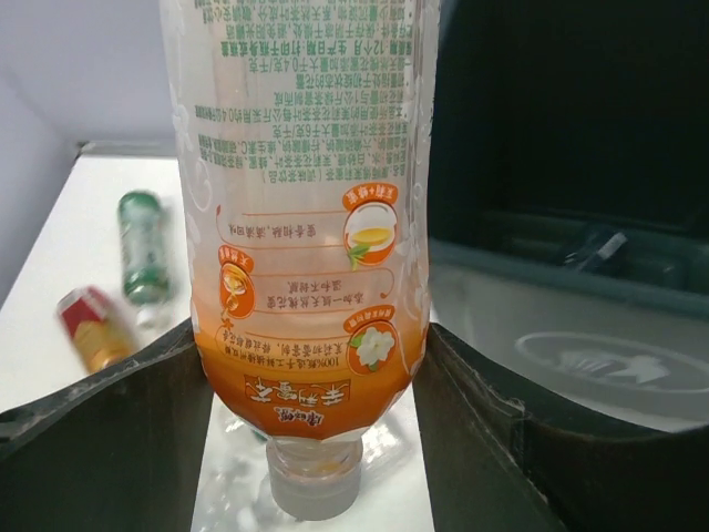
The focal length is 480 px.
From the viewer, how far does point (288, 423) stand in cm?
10.3

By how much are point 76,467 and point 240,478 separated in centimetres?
56.1

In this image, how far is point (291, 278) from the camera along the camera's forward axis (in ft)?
0.299

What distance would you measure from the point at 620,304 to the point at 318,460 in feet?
0.603

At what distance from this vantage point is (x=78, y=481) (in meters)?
0.061

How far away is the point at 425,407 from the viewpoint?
129 millimetres

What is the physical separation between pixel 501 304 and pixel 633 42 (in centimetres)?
25.4

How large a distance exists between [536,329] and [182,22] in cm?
30.9

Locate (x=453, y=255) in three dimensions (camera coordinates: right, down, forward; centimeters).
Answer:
(5.2, -0.6, 26.0)

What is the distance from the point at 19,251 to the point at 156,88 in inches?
15.35

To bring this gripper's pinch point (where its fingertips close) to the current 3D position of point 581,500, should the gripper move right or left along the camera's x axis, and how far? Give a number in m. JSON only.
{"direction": "right", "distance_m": 0.039}

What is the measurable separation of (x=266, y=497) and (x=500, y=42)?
1.741 feet

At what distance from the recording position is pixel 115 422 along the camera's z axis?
72 mm

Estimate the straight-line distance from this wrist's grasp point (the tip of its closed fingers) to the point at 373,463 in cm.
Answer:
44.7

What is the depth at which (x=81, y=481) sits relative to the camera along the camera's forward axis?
6.1 cm

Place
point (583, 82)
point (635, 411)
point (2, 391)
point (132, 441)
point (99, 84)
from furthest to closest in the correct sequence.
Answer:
1. point (99, 84)
2. point (2, 391)
3. point (635, 411)
4. point (583, 82)
5. point (132, 441)

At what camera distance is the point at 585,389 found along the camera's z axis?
47.5cm

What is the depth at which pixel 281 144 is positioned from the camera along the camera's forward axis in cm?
8.3

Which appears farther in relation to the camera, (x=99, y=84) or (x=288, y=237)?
(x=99, y=84)

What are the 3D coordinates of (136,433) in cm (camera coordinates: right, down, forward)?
(-3.8, 2.9, 8.0)

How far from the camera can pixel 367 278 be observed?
3.74 inches

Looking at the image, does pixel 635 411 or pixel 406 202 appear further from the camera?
pixel 635 411

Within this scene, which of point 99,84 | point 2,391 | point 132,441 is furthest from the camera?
point 99,84

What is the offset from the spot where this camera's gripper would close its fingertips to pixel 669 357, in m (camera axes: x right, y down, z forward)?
(0.207, 0.039, 0.158)

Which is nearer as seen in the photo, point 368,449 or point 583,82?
point 583,82

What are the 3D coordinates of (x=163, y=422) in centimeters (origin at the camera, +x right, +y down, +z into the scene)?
(-3.8, 3.2, 9.3)

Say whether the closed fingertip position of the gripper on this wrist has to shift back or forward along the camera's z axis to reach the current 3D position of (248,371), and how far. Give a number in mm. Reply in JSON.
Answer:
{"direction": "back", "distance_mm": 48}
